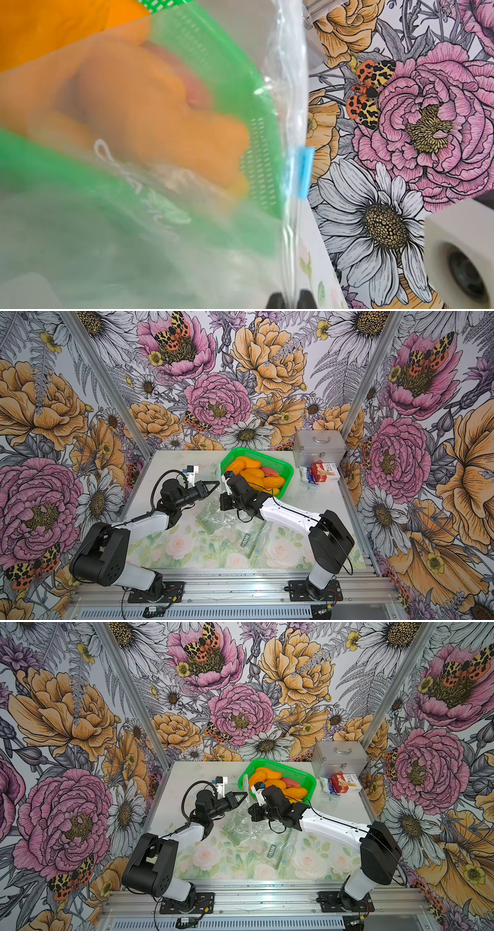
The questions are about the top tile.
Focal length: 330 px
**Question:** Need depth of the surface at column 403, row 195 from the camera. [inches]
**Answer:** About 28.0 inches.

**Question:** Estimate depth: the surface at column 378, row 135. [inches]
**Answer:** About 28.8 inches.

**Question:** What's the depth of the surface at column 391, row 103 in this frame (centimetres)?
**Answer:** About 71.3 centimetres.

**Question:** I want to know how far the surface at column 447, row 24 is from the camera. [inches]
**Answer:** About 25.5 inches.

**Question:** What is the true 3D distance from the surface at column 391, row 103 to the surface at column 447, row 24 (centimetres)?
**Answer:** About 19.9 centimetres.

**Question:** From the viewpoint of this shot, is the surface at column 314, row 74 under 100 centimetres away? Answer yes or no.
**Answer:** Yes.

